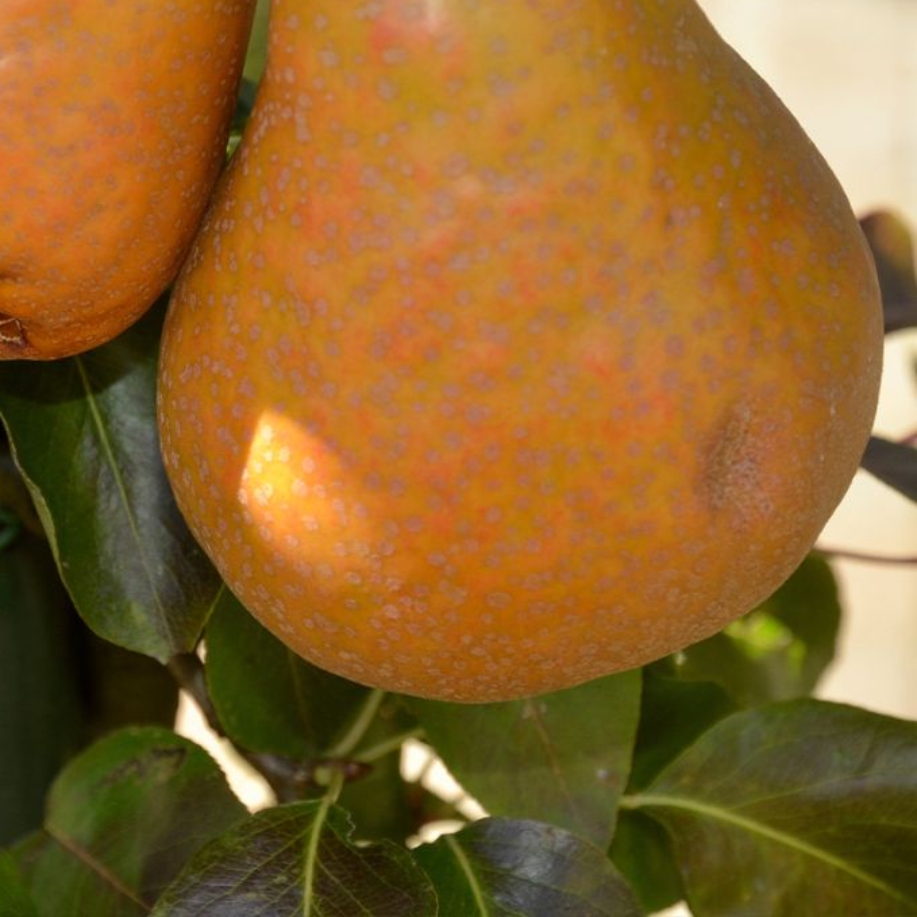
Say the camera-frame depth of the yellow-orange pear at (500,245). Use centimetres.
27.7 cm.
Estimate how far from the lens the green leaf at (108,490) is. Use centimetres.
34.8 cm.
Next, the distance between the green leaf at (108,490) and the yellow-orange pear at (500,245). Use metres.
0.087 m.
